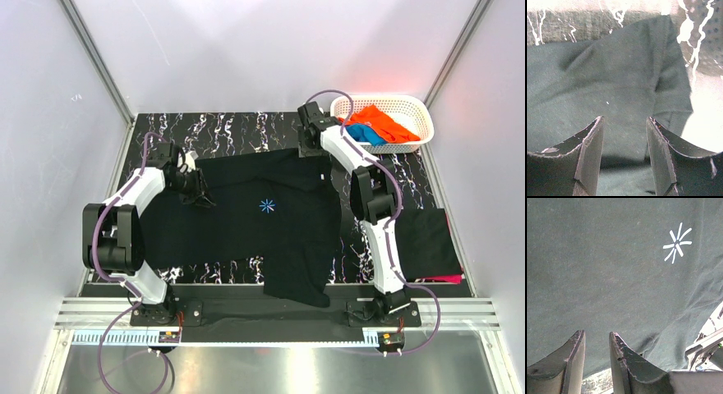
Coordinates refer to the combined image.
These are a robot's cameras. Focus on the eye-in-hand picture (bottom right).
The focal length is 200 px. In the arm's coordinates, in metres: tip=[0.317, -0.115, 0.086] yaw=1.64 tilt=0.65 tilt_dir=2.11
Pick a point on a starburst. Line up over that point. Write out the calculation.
Starburst: pixel (677, 242)
Spot straight below the gripper: (557, 295)
Offset right in the picture ≈ 0.174 m
Offset up in the picture ≈ 0.031 m
Picture right, in the arm's axes = (cos(yaw), sin(yaw)) = (cos(1.64), sin(1.64)) = (-0.069, 0.998)
Picture up, in the arm's axes = (-sin(yaw), cos(yaw)) = (-0.998, -0.069)
Move = offset right * picture right + offset up * picture up = 0.174 * (-0.069, 0.998) + 0.031 * (-0.998, -0.069) = (-0.043, 0.172) m
Target = tip + move = (0.317, -0.115) + (-0.043, 0.172) = (0.274, 0.057) m
Distance to move = sqrt((-0.043)^2 + 0.172^2) = 0.177 m
Lined up before moving (within 0.02 m)? 0.177 >= 0.02, so no
